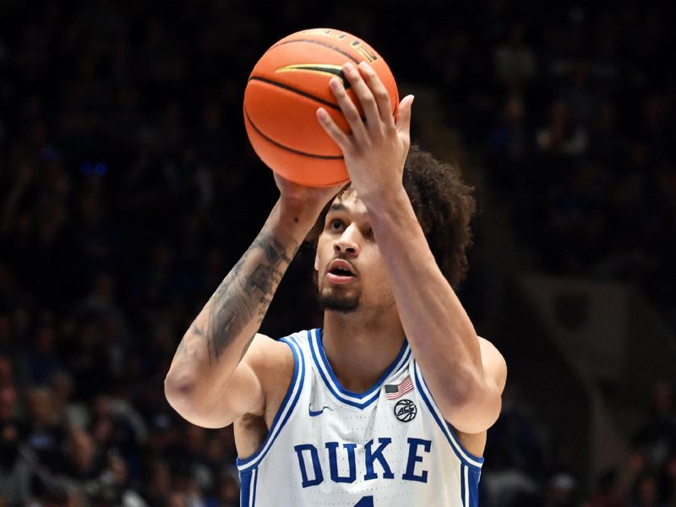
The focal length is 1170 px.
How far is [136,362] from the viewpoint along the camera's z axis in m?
9.03

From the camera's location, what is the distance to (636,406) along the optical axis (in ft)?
41.1

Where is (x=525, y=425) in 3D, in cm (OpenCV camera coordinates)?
(175, 161, 1090)

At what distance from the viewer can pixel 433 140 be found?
13.4 m

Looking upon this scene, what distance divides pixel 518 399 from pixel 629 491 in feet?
5.52

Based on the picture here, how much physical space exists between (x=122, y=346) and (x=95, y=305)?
389 mm

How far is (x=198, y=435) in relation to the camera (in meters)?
8.75

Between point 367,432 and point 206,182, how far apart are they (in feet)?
25.0

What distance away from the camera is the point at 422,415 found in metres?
3.28

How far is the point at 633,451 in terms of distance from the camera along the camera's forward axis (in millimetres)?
11250

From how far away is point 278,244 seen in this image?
3.11 m

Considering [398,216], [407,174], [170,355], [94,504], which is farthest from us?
[170,355]

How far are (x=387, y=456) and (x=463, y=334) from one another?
21.0 inches

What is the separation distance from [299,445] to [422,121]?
35.0ft

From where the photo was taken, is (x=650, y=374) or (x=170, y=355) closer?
(x=170, y=355)

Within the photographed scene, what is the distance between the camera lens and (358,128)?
2736mm

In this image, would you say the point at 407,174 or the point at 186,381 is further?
the point at 407,174

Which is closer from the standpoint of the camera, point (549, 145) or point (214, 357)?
point (214, 357)

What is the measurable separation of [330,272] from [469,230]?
0.73 m

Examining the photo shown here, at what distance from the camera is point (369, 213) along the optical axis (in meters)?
2.84

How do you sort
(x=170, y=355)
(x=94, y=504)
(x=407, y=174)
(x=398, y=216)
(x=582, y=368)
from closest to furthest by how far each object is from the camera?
(x=398, y=216), (x=407, y=174), (x=94, y=504), (x=170, y=355), (x=582, y=368)

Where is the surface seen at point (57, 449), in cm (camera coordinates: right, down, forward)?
(-191, 133, 794)

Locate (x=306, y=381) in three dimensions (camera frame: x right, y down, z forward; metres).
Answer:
(-0.09, 0.37, 3.39)
